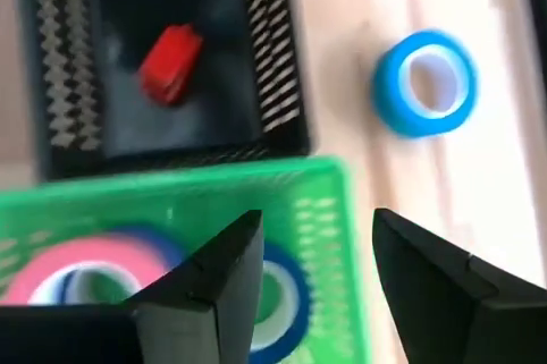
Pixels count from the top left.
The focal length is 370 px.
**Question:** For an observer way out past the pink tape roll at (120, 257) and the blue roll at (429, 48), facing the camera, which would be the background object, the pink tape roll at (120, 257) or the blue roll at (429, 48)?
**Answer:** the pink tape roll

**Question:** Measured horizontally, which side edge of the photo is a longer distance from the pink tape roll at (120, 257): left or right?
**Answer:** right

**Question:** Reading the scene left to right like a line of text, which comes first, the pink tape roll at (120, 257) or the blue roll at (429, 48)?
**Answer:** the pink tape roll

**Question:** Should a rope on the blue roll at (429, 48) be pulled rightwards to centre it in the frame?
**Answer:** no

